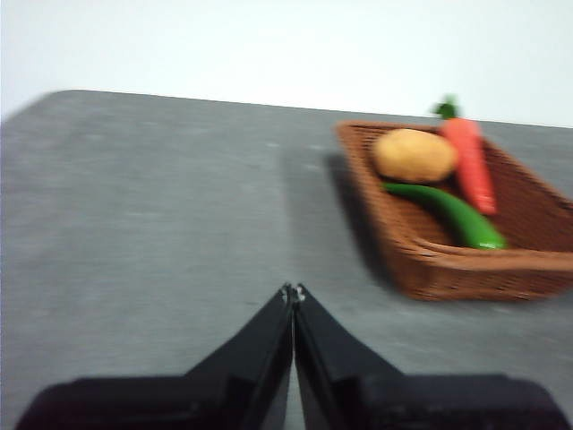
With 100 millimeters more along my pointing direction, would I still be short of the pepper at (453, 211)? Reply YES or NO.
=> YES
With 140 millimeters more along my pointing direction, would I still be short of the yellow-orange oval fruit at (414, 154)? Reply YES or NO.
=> YES
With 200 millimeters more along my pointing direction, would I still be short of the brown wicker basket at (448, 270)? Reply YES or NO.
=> NO
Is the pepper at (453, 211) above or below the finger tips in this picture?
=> above
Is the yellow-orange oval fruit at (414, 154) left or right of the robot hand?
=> right
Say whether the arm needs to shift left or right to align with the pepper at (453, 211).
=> right
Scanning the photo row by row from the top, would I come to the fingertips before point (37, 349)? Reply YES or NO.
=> YES
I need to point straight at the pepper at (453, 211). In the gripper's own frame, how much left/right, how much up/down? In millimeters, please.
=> 149 millimeters right / 58 millimeters down
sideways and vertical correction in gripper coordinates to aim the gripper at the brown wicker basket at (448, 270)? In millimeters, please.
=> 106 millimeters right / 61 millimeters down
